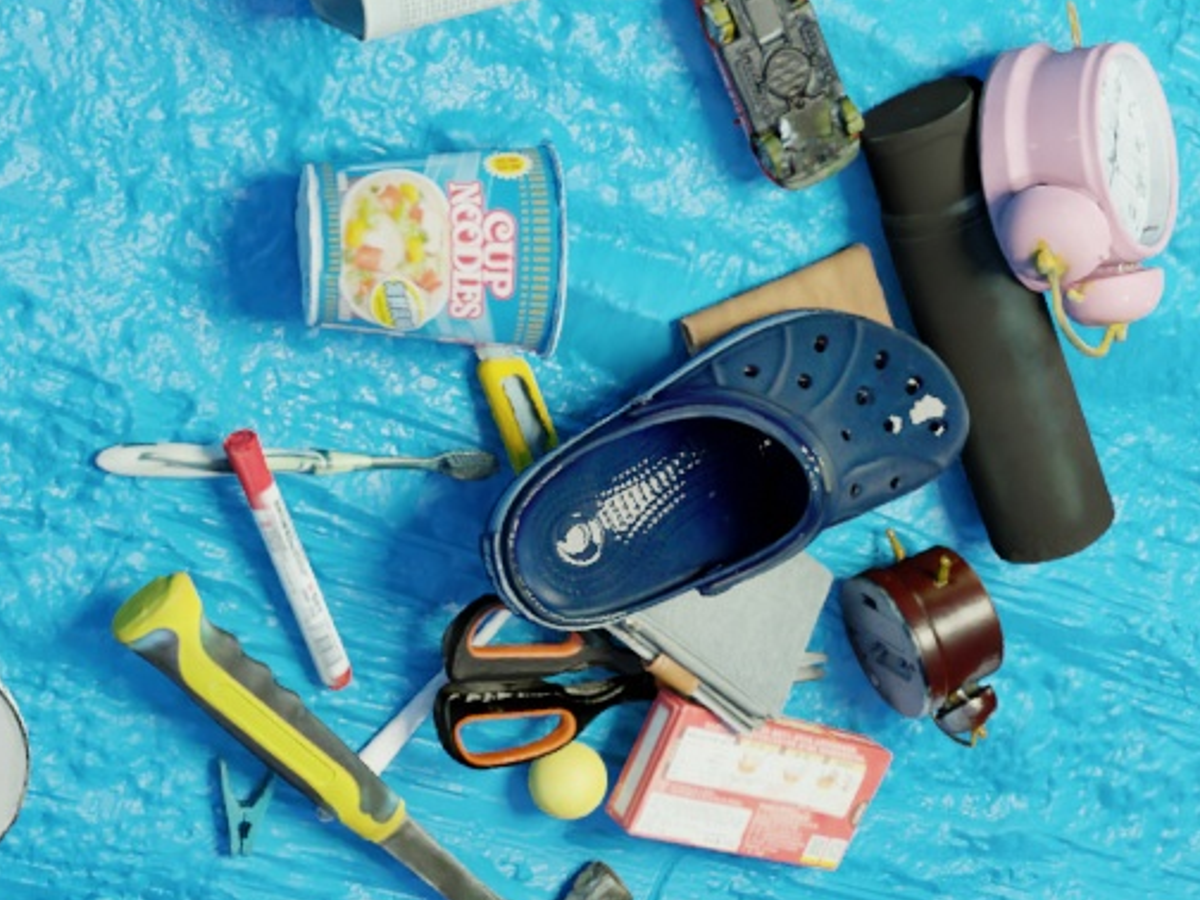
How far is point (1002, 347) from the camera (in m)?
1.060
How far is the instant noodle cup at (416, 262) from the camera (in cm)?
96.7
